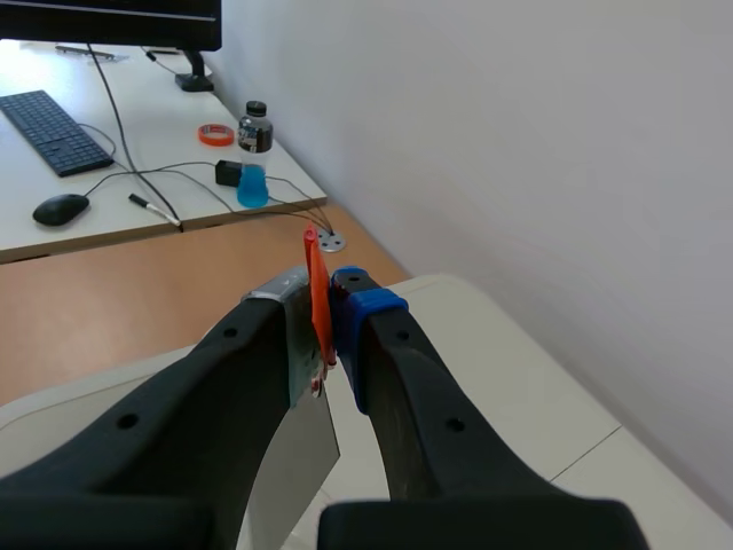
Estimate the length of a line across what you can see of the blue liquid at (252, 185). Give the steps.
True span ≈ 8.9 cm
Edge pixels: (252, 165), (252, 206)
Apparent span = 206 − 165 = 41 px
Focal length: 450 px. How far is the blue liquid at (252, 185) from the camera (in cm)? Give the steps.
Depth = focal length × true span ÷ apparent span = 450 × 8.9 ÷ 41 = 97.7 cm
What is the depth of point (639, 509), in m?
0.398
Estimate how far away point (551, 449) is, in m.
0.427
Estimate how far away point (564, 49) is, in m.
0.562
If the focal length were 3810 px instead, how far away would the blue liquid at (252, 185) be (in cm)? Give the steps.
Depth = focal length × true span ÷ apparent span = 3810 × 8.9 ÷ 41 = 827.0 cm
